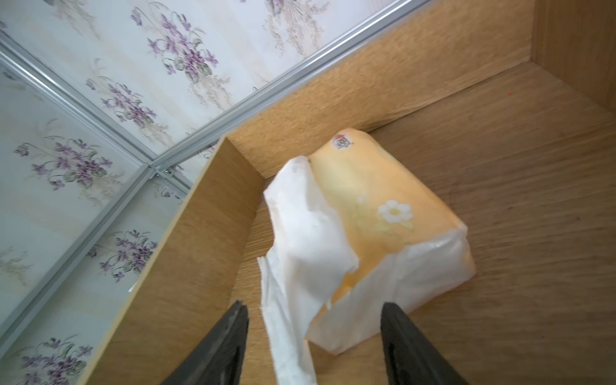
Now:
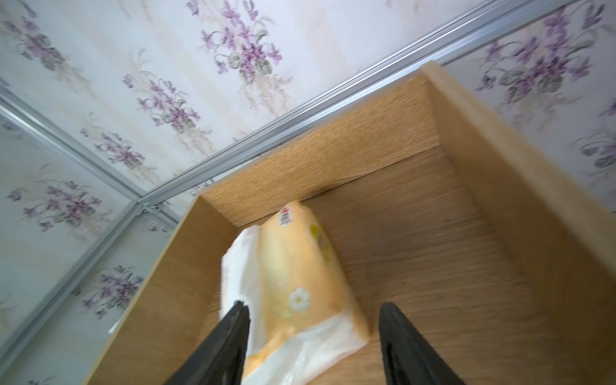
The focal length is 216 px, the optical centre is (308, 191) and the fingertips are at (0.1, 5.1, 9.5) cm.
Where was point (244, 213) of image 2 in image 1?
[275, 160]
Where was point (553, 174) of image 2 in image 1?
out of view
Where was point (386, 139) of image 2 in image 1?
[462, 52]
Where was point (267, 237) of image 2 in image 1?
[323, 163]
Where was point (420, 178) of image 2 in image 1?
[507, 97]
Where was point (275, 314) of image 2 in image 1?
[364, 230]
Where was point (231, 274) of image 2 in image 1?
[281, 203]
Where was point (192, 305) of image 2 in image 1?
[226, 252]
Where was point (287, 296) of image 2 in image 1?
[375, 211]
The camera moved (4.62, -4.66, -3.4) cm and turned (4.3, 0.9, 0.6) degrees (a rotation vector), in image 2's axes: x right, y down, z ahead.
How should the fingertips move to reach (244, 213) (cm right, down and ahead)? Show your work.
Same point in image 1: (275, 160)
Lens distortion: small, but non-square pixels can throw off triangulation
Depth by eye: about 32.2 cm
Right of the camera: about -9.5 cm
Down from the camera: about 3.0 cm
Offset = (right, down, depth) - fingertips = (-9.5, 3.0, 32.2) - (0.1, 5.1, 9.5) = (-9.6, -2.1, 22.7) cm
Is that point where the fingertips would close? no
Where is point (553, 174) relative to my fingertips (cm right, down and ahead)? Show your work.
Same point in image 1: out of view, so can't triangulate
Depth by eye: about 8.7 cm
Right of the camera = (x - centre x) * depth / focal length = (553 - 308) * 8.7 / 216 = 9.9 cm
Down from the camera = (y - centre y) * depth / focal length = (174 - 191) * 8.7 / 216 = -0.7 cm
Offset = (right, down, depth) - fingertips = (9.9, -0.7, 8.7) - (0.1, 5.1, 9.5) = (9.8, -5.8, -0.8) cm
Is that point where the fingertips would close? no
